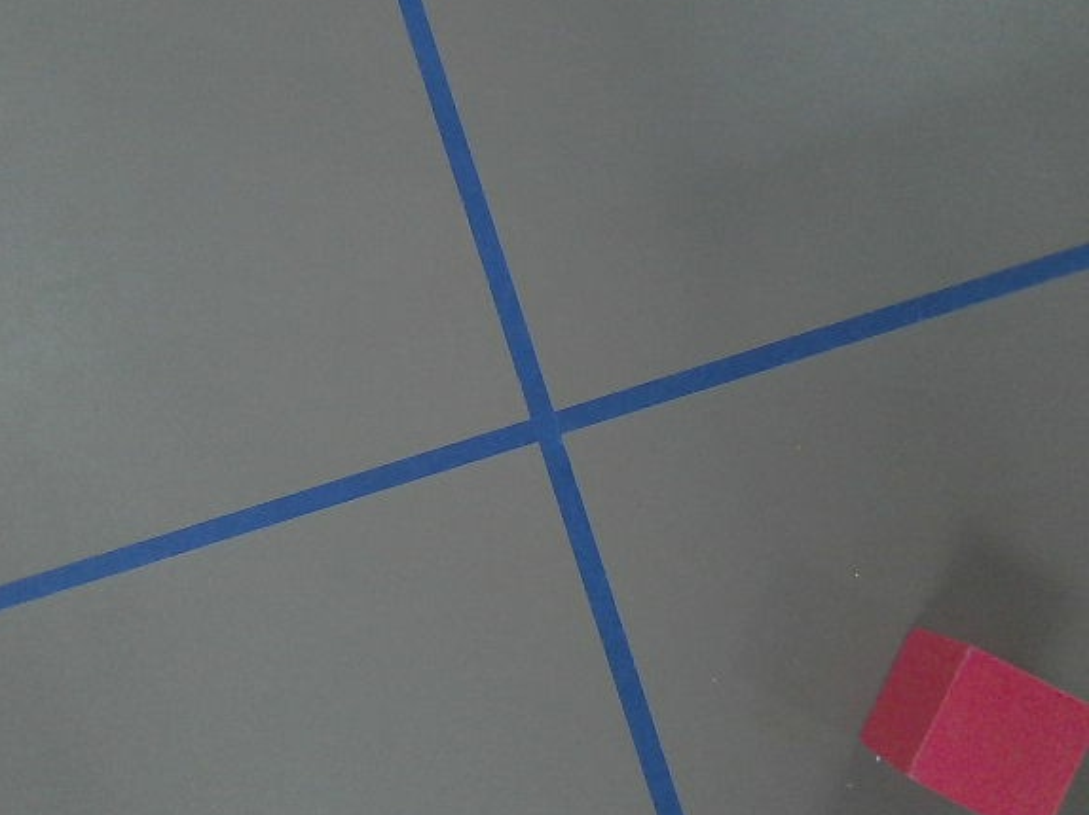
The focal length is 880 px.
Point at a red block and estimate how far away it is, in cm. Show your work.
Position in the image: (976, 728)
Endpoints: (945, 799), (1012, 665)
Size in the image = √((1012 - 945)² + (799 - 665)²) = 150 px
Actual size ≈ 5.1 cm
Distance = focal length · actual size / size in the image = 880 · 5.1 / 150 = 29.9 cm
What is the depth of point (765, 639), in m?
0.357
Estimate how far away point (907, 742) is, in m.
0.312
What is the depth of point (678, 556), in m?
0.362
